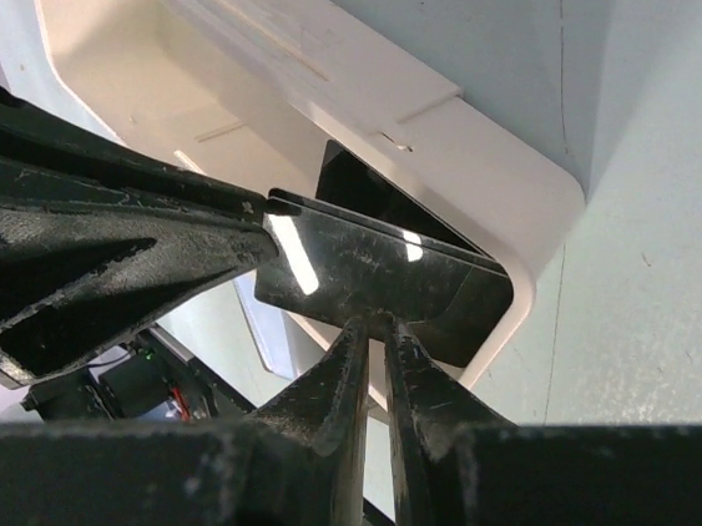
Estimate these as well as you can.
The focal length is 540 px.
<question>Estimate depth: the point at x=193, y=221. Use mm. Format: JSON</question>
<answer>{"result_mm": 152}</answer>
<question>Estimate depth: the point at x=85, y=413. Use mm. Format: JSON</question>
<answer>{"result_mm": 540}</answer>
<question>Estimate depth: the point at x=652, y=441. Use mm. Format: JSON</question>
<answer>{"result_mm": 33}</answer>
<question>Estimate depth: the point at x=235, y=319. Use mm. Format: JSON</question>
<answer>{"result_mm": 429}</answer>
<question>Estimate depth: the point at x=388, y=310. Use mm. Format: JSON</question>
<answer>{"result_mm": 183}</answer>
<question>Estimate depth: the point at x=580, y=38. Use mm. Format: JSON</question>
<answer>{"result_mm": 154}</answer>
